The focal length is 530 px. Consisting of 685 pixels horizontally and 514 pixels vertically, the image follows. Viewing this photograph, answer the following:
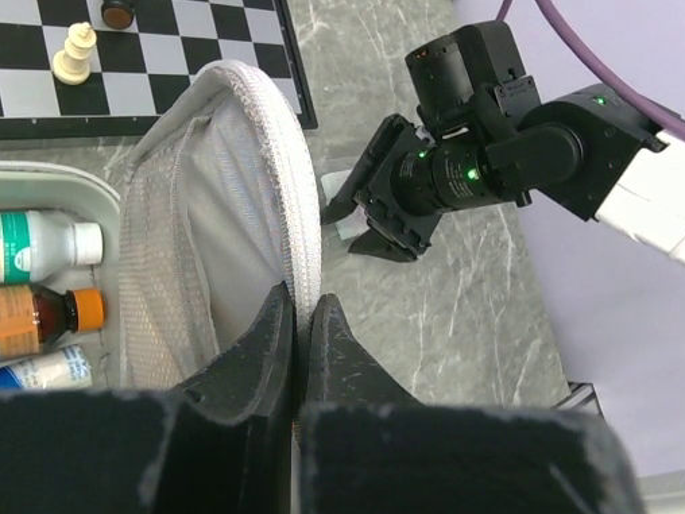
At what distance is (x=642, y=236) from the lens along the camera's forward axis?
29.4 centimetres

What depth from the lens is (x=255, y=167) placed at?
150 millimetres

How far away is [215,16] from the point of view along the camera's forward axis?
464mm

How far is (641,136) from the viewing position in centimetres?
27.5

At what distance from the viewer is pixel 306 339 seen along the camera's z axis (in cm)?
10.5

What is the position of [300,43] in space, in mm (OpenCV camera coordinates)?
(-45, -224, 545)

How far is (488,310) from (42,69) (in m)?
0.519

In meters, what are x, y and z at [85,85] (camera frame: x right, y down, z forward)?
(-0.193, -0.128, 0.386)

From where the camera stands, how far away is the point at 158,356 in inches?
8.63

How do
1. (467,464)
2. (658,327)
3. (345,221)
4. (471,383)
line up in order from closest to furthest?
(467,464)
(345,221)
(471,383)
(658,327)

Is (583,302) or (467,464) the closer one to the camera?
(467,464)

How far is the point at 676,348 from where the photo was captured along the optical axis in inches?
25.34

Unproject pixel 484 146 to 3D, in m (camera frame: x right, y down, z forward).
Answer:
(0.092, -0.072, 0.342)

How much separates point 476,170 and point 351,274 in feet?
0.679

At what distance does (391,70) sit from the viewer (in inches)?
24.42

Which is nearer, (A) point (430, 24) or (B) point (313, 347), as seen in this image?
(B) point (313, 347)

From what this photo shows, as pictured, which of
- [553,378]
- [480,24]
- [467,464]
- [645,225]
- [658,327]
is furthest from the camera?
[553,378]

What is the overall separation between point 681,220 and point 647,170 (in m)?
0.032

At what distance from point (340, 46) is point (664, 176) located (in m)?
0.398

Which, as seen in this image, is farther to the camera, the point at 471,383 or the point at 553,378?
the point at 553,378

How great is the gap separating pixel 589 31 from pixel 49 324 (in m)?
0.651

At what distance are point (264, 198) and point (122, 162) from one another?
31.2cm

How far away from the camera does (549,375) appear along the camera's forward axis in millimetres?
692
